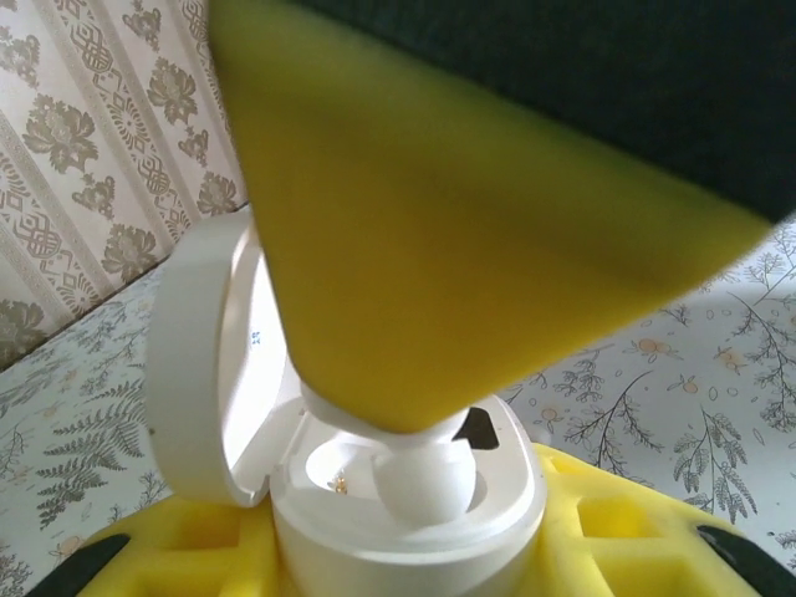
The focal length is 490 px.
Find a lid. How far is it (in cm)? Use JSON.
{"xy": [203, 376], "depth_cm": 4.9}
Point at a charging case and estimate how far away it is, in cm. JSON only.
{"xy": [319, 465], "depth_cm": 6.7}
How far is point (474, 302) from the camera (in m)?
0.033
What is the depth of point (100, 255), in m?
0.517
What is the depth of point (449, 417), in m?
0.048
